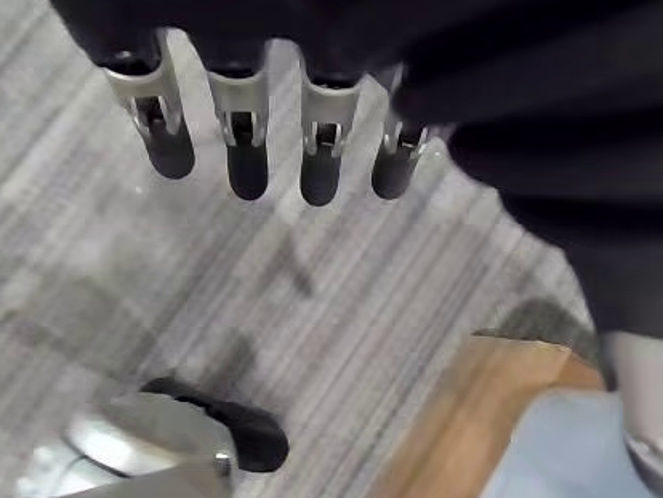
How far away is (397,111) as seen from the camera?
8.1 cm

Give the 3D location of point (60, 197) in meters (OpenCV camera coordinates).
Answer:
(-0.289, -0.054, 0.534)

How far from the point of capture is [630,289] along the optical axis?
2.86 inches

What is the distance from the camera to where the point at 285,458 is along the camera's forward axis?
547 millimetres

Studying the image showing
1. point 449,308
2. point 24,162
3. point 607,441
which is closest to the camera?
point 607,441

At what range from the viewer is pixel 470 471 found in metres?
0.500

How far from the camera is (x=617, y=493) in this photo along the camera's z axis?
14.99 inches

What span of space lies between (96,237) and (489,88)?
54.5 cm

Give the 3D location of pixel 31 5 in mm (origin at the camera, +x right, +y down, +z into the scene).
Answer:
(-313, -250, 552)

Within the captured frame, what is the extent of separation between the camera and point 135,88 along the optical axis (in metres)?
0.122

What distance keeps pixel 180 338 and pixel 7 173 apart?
245 mm

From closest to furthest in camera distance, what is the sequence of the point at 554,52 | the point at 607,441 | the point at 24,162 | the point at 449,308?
the point at 554,52, the point at 607,441, the point at 24,162, the point at 449,308

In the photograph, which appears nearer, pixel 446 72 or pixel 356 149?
pixel 446 72

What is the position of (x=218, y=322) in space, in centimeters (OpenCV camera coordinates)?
(-13.0, 8.4, 56.1)

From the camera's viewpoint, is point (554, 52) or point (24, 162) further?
point (24, 162)

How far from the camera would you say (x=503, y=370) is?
22.30 inches

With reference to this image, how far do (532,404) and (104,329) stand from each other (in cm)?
45.8

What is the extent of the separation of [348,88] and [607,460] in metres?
0.408

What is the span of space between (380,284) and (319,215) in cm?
11.2

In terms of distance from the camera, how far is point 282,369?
57.5 cm

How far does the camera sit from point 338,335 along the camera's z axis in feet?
1.964

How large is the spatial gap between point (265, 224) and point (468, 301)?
27.7 centimetres
